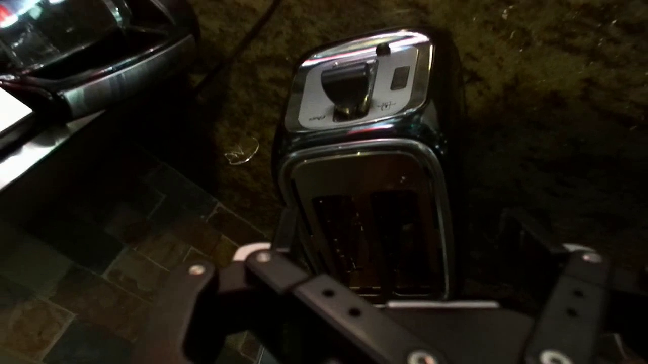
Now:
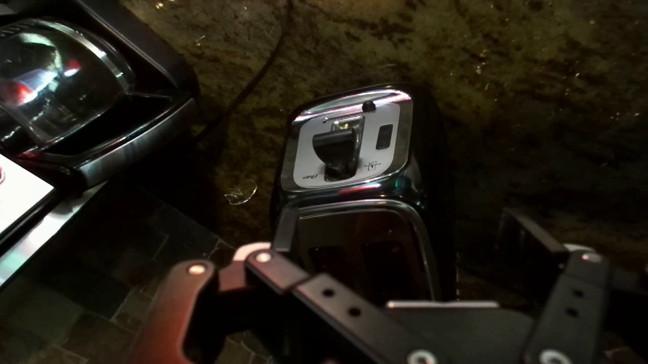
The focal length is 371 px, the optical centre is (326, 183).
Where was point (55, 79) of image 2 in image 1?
[39, 4]
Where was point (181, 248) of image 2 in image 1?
[179, 209]
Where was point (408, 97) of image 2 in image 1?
[426, 39]
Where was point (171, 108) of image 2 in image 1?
[166, 43]
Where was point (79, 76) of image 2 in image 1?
[66, 3]
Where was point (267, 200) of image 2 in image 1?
[269, 156]
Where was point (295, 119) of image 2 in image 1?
[302, 64]
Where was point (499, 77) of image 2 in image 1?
[527, 23]
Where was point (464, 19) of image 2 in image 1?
out of view
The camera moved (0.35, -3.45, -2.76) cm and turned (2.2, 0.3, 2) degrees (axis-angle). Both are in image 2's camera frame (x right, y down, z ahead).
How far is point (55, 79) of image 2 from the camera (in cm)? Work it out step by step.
In image 1: (39, 4)
Lens distortion: small
Corrected for the turn = (39, 4) rotated by (-2.2, -0.3, -2) degrees = (35, 31)
Shift in y = 31 - 79 = -48 px
Pixels from centre = 31 - 183 = -152 px
Depth = (focal length * move down - pixels from centre * move ahead) / shift = (371 * (-3.45) - (-152) * (-2.76)) / (-48) = (-1279.95 - 419.52) / (-48) = -1699.47 / (-48) = 35.4 cm
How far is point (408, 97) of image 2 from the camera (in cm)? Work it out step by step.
In image 1: (426, 39)
Lens distortion: small
Corrected for the turn = (426, 39) rotated by (-2.2, -0.3, -2) degrees = (418, 52)
Shift in y = 52 - 97 = -45 px
Pixels from centre = 52 - 183 = -131 px
Depth = (focal length * move down - pixels from centre * move ahead) / shift = (371 * (-3.45) - (-131) * (-2.76)) / (-45) = (-1279.95 - 361.56) / (-45) = -1641.51 / (-45) = 36.5 cm
